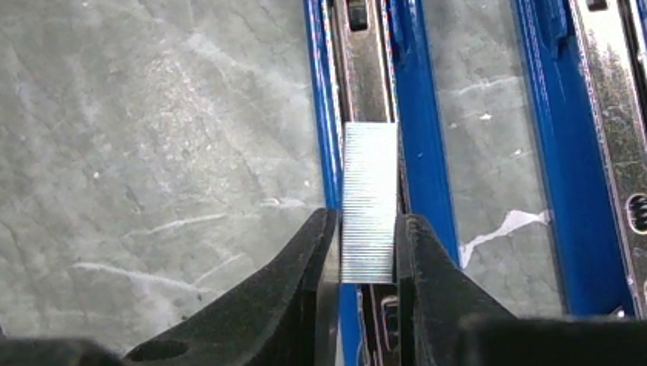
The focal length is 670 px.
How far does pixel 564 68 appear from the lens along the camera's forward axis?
0.16m

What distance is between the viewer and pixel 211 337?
0.267 feet

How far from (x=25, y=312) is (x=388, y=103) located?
134mm

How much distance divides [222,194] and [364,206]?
2.58 inches

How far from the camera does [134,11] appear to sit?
0.20 m

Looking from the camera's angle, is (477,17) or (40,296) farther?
(40,296)

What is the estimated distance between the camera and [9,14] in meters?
0.21

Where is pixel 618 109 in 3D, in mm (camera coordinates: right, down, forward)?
(71, -18, 153)

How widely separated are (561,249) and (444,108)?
5.1 cm

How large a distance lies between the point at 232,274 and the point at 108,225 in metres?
0.04

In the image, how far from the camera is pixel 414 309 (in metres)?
0.09

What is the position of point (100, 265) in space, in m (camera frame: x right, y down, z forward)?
(-0.066, 0.024, 0.210)

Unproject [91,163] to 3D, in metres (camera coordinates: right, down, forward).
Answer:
(-0.069, -0.006, 0.208)

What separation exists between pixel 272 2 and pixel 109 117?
60mm

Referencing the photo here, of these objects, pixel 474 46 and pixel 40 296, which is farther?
pixel 40 296

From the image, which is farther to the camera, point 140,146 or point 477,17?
point 140,146

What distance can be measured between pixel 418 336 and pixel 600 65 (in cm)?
10.3

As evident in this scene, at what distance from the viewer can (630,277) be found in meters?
0.15

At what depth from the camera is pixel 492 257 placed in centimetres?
18.9

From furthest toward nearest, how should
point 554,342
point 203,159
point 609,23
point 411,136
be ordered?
point 203,159 > point 411,136 > point 609,23 > point 554,342

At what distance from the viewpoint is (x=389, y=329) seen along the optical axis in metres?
0.15

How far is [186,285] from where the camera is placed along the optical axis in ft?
0.68

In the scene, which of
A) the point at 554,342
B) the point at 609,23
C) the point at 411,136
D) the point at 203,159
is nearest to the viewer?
the point at 554,342
